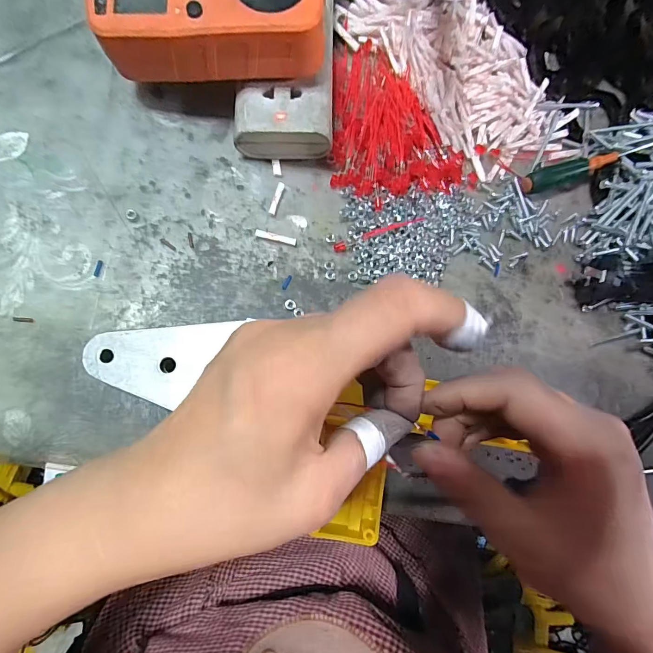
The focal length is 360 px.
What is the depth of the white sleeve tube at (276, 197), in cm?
25.1
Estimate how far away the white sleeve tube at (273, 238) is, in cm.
24.8
